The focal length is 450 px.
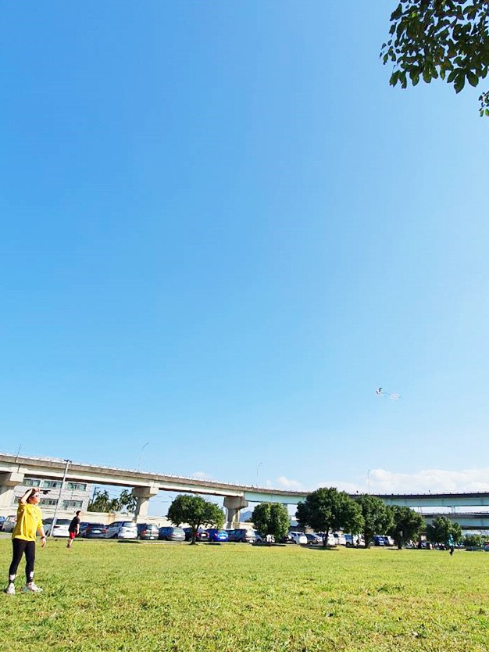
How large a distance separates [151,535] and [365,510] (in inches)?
1093

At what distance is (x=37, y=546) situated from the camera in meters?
27.5

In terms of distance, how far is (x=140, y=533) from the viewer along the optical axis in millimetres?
56133

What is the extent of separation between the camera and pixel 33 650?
5.00 m

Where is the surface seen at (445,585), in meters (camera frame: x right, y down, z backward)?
(5.36, 6.90, -10.83)

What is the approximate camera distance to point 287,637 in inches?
216

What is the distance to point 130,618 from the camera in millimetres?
6439

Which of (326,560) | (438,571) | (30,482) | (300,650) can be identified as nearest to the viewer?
(300,650)

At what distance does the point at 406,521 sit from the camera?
6129 centimetres

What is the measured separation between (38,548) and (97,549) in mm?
4014

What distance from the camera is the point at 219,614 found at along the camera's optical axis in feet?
22.0

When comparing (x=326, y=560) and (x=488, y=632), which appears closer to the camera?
(x=488, y=632)

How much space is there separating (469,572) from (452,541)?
221 feet

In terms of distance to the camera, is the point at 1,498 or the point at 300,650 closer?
the point at 300,650

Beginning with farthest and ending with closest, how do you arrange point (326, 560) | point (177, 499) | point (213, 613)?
point (177, 499) > point (326, 560) > point (213, 613)

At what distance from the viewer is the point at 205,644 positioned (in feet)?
17.0

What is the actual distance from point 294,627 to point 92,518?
8009 cm

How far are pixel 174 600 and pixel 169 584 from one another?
2300 mm

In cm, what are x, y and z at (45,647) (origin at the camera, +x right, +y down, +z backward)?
(-225, 372, -509)

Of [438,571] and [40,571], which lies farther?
[438,571]

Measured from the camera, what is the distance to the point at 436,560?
83.9 feet

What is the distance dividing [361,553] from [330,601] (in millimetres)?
36366

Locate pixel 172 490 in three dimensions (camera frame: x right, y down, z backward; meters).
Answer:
(-11.13, 26.85, -71.20)
